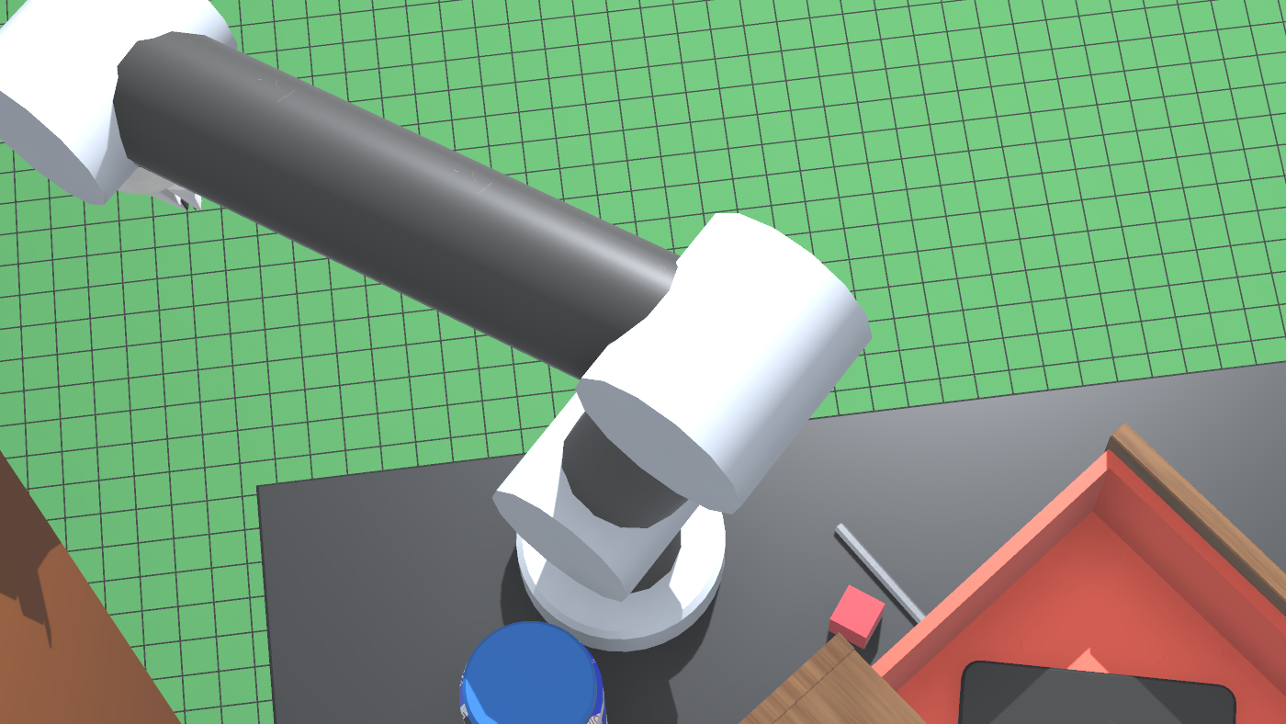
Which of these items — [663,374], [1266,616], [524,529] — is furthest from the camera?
[524,529]

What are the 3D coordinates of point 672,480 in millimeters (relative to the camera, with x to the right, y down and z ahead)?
(14, 58, 1383)

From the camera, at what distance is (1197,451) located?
1807 millimetres

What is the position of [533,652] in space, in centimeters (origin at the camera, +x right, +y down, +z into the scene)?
(-6.4, 16.8, 165.6)

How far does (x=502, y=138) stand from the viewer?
279.6cm

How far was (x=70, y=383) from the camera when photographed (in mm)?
2708

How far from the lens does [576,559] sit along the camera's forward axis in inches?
64.45

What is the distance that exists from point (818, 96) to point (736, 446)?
1.522m

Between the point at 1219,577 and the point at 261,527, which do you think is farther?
the point at 261,527

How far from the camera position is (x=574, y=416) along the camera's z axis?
1.629m

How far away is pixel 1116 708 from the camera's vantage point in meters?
1.610

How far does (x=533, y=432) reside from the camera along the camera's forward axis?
8.794ft

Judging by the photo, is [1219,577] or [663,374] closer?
[663,374]

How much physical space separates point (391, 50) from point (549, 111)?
172mm

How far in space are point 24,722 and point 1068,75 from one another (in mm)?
1444

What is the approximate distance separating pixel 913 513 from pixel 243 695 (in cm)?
97.9

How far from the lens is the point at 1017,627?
163.8cm

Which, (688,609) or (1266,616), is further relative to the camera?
(688,609)

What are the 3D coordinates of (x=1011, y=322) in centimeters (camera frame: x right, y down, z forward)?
(35.0, -3.8, 271.3)

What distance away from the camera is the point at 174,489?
266.6 centimetres

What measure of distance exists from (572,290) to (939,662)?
1.309ft

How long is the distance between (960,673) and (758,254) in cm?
39.1

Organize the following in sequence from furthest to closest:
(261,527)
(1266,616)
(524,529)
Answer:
(261,527) → (524,529) → (1266,616)
